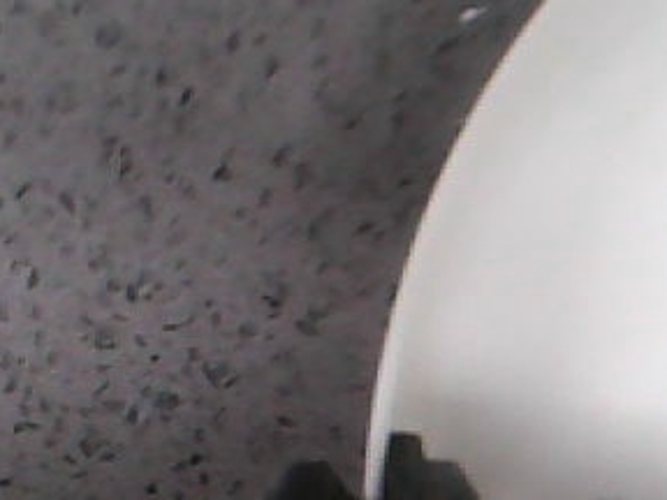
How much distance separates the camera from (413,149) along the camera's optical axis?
0.175 meters

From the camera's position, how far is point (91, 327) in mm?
173

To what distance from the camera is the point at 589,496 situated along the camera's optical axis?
162 mm

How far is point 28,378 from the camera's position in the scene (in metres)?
0.172

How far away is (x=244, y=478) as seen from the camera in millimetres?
170

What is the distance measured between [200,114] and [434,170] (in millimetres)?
37

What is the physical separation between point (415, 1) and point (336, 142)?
0.083 ft

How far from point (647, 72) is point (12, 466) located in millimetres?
109

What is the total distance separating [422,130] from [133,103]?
0.045 metres

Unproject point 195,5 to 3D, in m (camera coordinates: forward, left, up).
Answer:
(0.178, 0.021, 0.038)

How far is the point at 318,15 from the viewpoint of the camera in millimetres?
178

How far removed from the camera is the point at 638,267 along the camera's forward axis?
0.164m

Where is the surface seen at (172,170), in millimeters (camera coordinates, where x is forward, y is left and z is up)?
(175, 25, 12)

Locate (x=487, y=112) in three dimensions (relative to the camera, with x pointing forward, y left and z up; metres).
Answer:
(0.159, -0.022, 0.019)

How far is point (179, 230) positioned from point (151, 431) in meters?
0.031

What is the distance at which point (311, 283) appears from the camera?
0.173 m

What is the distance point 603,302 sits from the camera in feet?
0.536

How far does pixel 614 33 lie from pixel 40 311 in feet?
0.307
